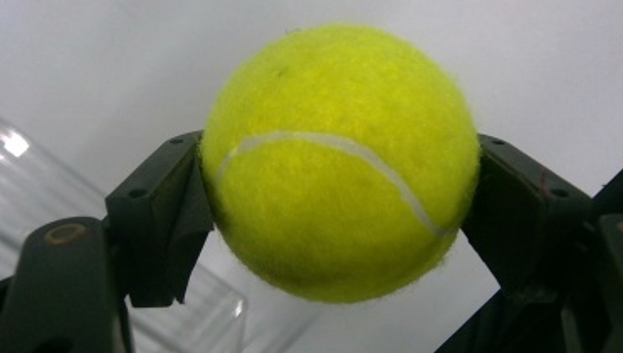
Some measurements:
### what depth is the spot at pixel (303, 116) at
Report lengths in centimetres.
7.7

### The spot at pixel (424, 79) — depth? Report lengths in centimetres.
8.4

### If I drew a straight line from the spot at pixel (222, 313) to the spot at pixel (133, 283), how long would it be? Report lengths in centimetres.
16.6

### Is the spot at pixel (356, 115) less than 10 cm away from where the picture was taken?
Yes

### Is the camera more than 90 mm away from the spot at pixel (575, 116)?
Yes

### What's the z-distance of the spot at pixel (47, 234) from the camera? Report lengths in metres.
0.070

